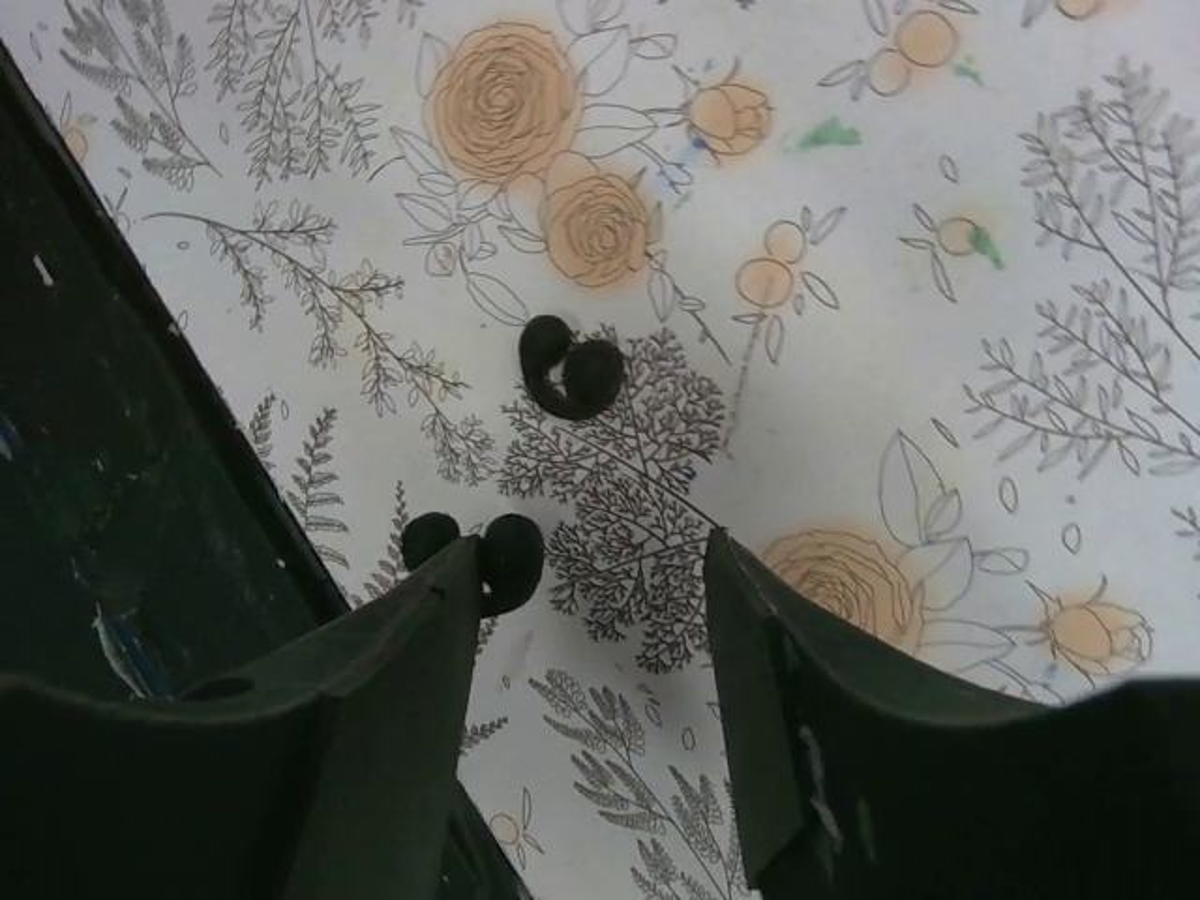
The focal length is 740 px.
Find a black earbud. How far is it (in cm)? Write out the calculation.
Pixel: (593, 366)
Endpoints: (520, 349), (616, 396)
Apparent size = √((616 - 520)² + (396 - 349)²) = 107 px
Real size ≈ 2.5 cm
Depth = focal length · real size / apparent size = 740 · 2.5 / 107 = 17.3 cm
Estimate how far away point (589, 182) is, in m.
0.179
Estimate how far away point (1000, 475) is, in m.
0.159
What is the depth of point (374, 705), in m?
0.081
